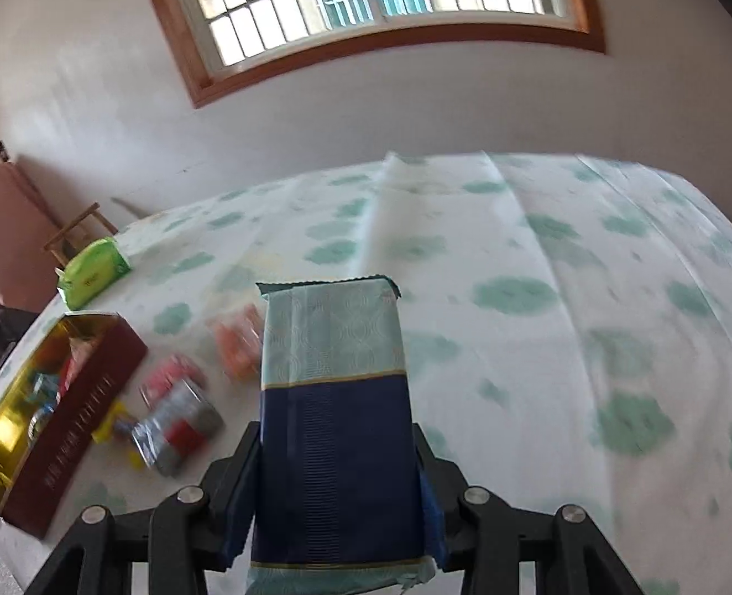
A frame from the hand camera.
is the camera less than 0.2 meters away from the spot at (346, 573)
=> yes
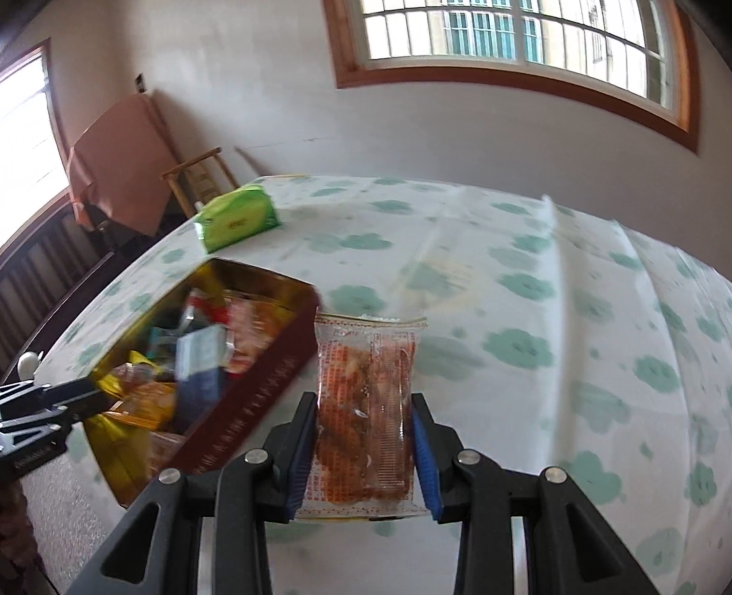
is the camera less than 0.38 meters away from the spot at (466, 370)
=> yes
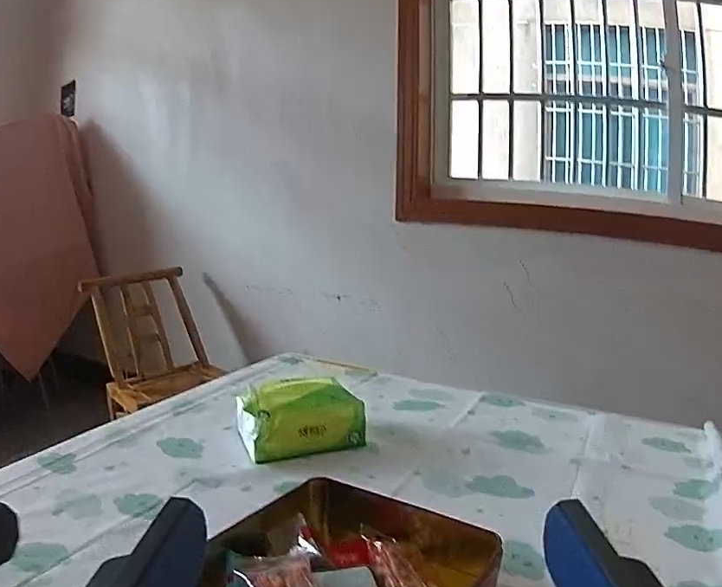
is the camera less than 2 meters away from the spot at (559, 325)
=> yes
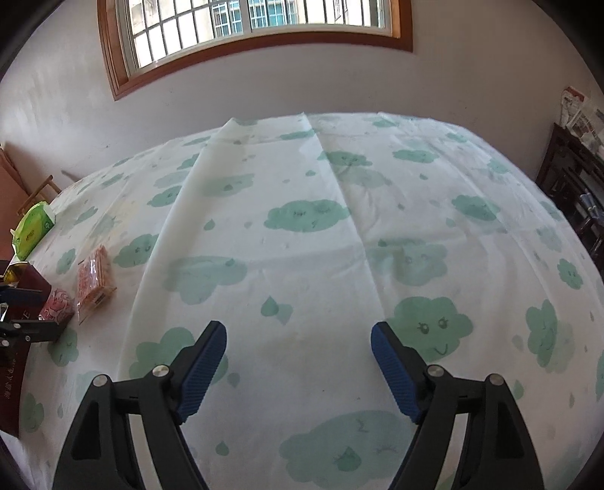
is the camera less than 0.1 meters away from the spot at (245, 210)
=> no
